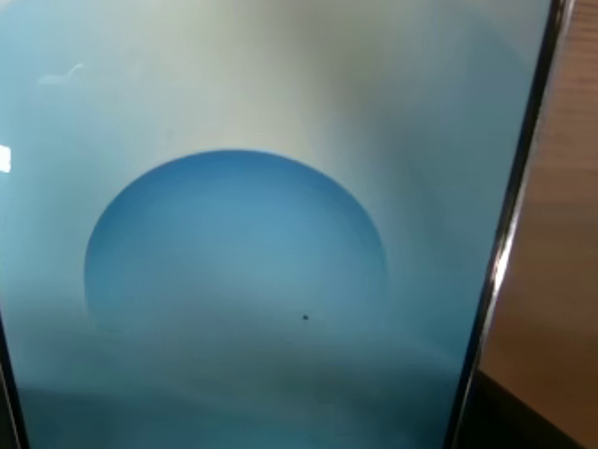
Estimate the camera's range to the point at column 160, row 311. I need it in centimetres. Digits only.
=> 7.7
Estimate the camera's range to the point at column 435, row 263. I need it in centimetres. Digits only.
=> 7.8
Estimate the camera's range to the point at column 275, row 70. I need it in centimetres. Digits only.
=> 6.5
